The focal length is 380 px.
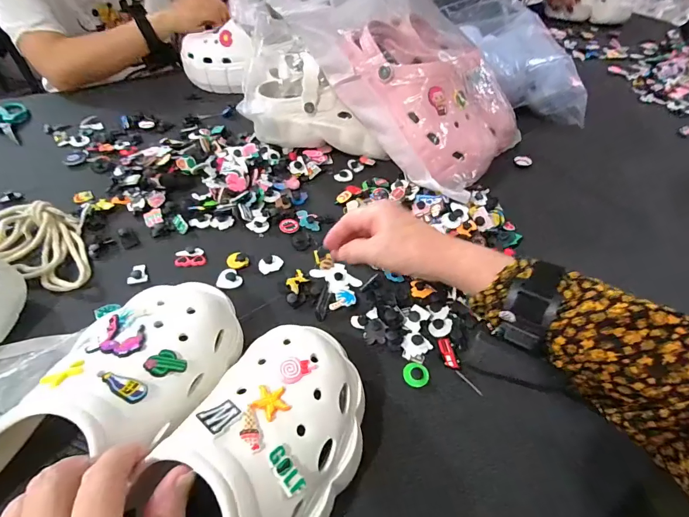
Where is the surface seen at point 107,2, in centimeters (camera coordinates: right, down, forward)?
(-53.4, -57.7, 84.8)

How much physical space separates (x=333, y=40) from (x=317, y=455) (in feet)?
1.567

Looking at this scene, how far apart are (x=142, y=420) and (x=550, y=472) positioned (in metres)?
0.324

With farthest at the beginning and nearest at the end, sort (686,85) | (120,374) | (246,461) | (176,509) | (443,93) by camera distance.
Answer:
(686,85) → (443,93) → (120,374) → (246,461) → (176,509)

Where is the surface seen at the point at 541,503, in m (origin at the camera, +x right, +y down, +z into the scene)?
(0.157, 0.196, 0.300)

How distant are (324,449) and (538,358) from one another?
0.587 feet

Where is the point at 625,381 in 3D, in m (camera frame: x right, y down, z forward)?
(0.190, 0.083, 0.255)

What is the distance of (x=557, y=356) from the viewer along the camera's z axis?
0.939 ft

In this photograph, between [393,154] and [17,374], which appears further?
[393,154]

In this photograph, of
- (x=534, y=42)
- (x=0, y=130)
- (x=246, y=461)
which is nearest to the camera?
(x=246, y=461)

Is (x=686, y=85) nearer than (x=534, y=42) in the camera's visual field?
No

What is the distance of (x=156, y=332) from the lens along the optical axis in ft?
0.949

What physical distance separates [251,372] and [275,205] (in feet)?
0.928

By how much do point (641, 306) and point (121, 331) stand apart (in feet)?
1.229

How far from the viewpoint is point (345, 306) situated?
40.8 cm

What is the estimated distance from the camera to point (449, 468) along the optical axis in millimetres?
312

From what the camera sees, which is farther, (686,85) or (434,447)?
(686,85)

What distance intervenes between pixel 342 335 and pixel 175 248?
0.790 feet

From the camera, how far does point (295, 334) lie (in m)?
0.301

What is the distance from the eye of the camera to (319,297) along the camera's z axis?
16.24 inches

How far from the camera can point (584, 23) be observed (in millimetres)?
1145

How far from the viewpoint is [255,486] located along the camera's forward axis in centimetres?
21.6

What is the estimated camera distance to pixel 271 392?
0.260 meters
